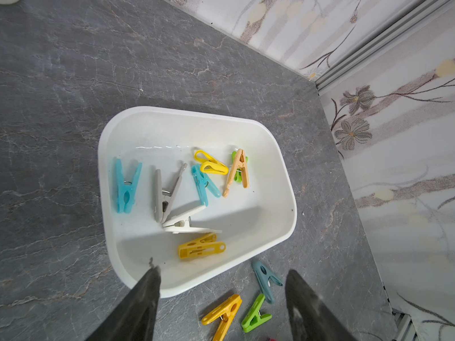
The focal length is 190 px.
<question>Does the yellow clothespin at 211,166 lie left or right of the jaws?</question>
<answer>left</answer>
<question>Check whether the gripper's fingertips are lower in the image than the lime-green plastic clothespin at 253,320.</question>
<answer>no</answer>
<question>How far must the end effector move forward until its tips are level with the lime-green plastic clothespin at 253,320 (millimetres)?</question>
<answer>approximately 79 millimetres</answer>
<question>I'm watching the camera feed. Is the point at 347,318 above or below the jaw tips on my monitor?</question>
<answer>below</answer>
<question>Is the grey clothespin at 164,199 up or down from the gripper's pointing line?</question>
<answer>down</answer>
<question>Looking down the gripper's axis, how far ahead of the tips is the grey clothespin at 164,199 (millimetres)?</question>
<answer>approximately 121 millimetres</answer>
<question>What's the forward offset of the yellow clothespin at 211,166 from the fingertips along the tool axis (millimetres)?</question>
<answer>approximately 173 millimetres</answer>
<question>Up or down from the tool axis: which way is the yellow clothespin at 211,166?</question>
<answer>down</answer>
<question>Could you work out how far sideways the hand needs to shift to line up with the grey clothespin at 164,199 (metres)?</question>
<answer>0.066 metres left</answer>
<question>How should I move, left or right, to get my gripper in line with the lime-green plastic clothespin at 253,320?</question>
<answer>right</answer>
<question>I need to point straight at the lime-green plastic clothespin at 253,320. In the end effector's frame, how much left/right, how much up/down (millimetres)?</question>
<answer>43 millimetres right, then 196 millimetres down</answer>
